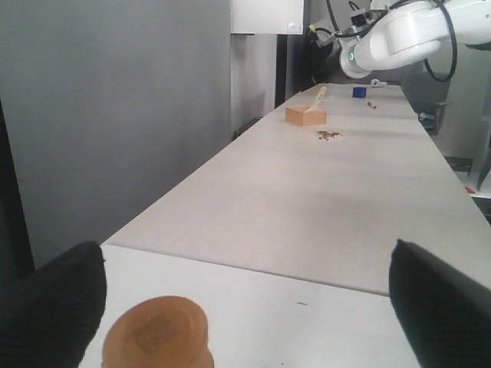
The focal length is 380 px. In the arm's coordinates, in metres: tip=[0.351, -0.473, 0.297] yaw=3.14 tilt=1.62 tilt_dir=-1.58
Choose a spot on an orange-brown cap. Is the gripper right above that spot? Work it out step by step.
Orange-brown cap: pixel (157, 333)
Spot straight below the gripper: below the image
Error right in the image: about -0.035 m
Error up in the image: about 0.012 m
Image right, in the arm's axes = (cos(yaw), sin(yaw)) = (cos(3.14), sin(3.14)) = (-1.000, 0.002)
Image up, in the arm's axes = (-sin(yaw), cos(yaw)) = (-0.002, -1.000)
Move = error right * image right + error up * image up = -0.035 * (-1.000, 0.002) + 0.012 * (-0.002, -1.000) = (0.035, -0.012) m
Goal = tip + move = (0.351, -0.473) + (0.035, -0.012) = (0.386, -0.485) m
Length of the move = sqrt(0.035^2 + (-0.012)^2) = 0.037 m
Lined up (within 0.02 m)? 0.037 >= 0.02, so no
